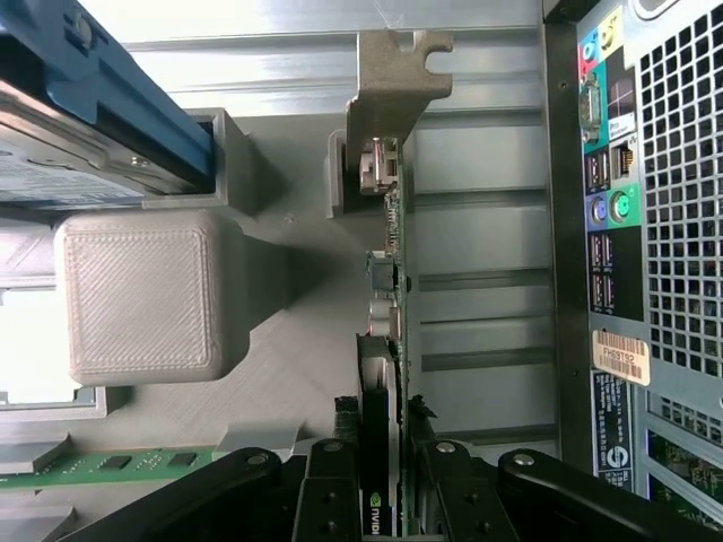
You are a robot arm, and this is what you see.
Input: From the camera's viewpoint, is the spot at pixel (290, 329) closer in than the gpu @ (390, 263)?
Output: no
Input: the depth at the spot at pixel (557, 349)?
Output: 210 mm
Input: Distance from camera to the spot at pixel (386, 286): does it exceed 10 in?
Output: no
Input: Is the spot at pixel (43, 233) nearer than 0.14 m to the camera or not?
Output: no
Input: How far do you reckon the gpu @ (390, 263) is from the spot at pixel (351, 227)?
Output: 74 mm
